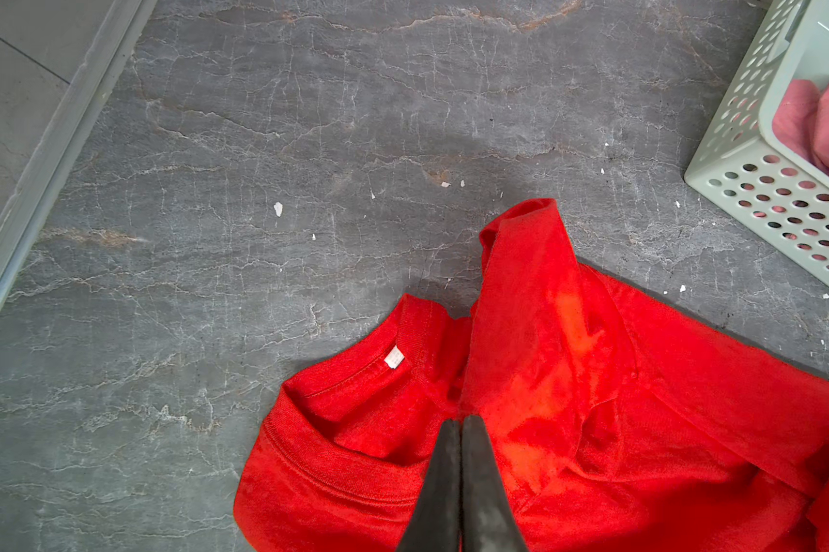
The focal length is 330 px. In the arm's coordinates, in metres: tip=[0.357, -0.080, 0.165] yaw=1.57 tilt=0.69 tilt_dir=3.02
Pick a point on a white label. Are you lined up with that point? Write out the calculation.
White label: pixel (393, 359)
Going straight down, the gripper lands at: (440, 380)
Gap right in the picture ≈ -0.033 m
Gap up in the picture ≈ 0.012 m
Picture right, in the arm's axes = (cos(yaw), sin(yaw)) = (cos(1.57), sin(1.57)) = (0.001, 1.000)
Picture up, in the arm's axes = (-sin(yaw), cos(yaw)) = (-1.000, 0.001)
Move = gap right * picture right + gap up * picture up = -0.033 * (0.001, 1.000) + 0.012 * (-1.000, 0.001) = (-0.012, -0.033) m
Goal = tip + move = (0.357, -0.080) + (-0.012, -0.033) = (0.345, -0.113) m
Distance to move = sqrt((-0.012)^2 + (-0.033)^2) = 0.035 m
Lined up (within 0.02 m)? 0.035 >= 0.02, so no
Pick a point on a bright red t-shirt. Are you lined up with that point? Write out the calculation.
Bright red t-shirt: pixel (671, 446)
Going straight down, the gripper lands at: (440, 380)
Gap right in the picture ≈ 0.176 m
Gap up in the picture ≈ -0.050 m
Picture right, in the arm's axes = (cos(yaw), sin(yaw)) = (cos(1.57), sin(1.57)) = (0.001, 1.000)
Picture up, in the arm's axes = (-sin(yaw), cos(yaw)) = (-1.000, 0.001)
Move = gap right * picture right + gap up * picture up = 0.176 * (0.001, 1.000) + (-0.050) * (-1.000, 0.001) = (0.050, 0.176) m
Goal = tip + move = (0.357, -0.080) + (0.050, 0.176) = (0.407, 0.096) m
Distance to move = sqrt(0.050^2 + 0.176^2) = 0.183 m
Lined up (within 0.02 m)? 0.183 >= 0.02, so no
